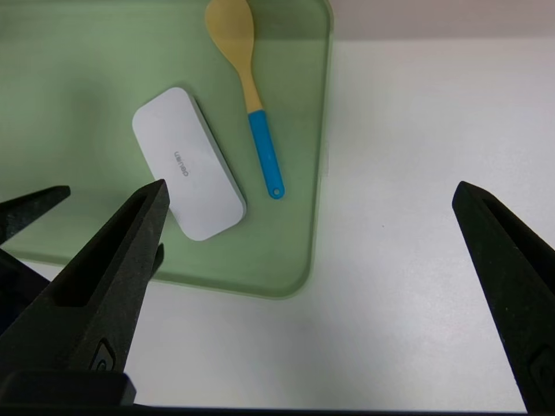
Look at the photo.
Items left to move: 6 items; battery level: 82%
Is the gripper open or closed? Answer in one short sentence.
The gripper is open.
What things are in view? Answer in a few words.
Spoon, white case, green tray, white surface, gripper
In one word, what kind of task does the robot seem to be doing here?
Sorting
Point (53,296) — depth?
7.5 cm
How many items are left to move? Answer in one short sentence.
There are 6 items left to move.
